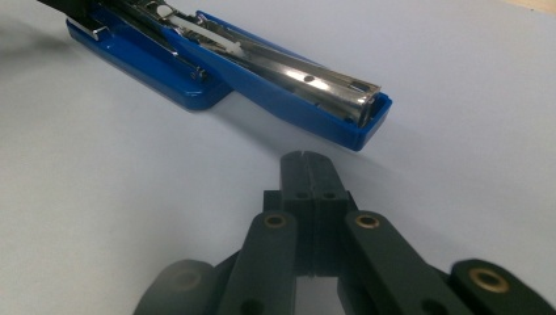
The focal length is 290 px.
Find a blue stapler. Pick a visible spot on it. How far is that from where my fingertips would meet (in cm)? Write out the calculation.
Where the fingertips would meet: pixel (300, 173), depth ~ 11.2 cm
Blue stapler: pixel (192, 55), depth ~ 14.2 cm
Ahead = object depth - fingertip depth = 14.2 - 11.2 = 3.0 cm
Right of the fingertips ~ -5.1 cm
Down from the fingertips ~ -5.7 cm
Total distance = sqrt(ahead**2 + right**2 + down**2) = sqrt(3.0**2 + (-5.1)**2 + (-5.7)**2) = 8.2 cm
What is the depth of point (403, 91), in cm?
16.5
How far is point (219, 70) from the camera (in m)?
0.133
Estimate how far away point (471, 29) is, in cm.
20.2
